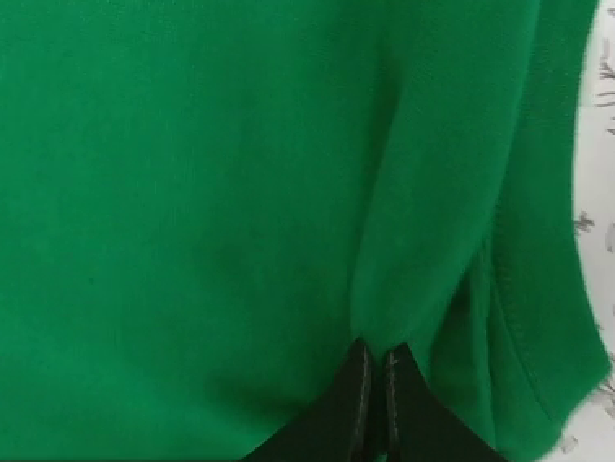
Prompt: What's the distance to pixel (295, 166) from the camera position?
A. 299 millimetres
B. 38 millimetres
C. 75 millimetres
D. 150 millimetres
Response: D

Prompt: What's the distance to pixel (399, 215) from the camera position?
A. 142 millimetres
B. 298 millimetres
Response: A

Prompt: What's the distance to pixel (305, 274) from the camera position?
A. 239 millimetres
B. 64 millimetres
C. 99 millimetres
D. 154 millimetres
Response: D

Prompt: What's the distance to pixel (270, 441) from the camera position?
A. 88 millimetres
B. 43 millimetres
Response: A

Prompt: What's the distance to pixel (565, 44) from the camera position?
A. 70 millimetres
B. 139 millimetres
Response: B

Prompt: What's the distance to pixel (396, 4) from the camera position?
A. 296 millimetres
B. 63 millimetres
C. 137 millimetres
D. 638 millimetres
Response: C

